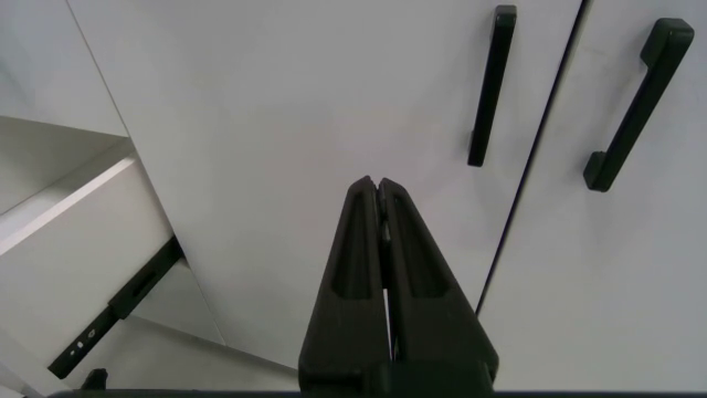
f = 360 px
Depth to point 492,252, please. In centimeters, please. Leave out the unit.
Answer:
29.3
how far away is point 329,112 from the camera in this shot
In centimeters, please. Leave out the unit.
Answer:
26.3
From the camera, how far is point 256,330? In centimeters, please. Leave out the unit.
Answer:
53.4
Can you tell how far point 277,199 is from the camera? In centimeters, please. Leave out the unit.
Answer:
33.8
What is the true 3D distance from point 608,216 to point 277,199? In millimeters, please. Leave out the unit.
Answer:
263
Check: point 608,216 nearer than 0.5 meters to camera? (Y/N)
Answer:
Y.
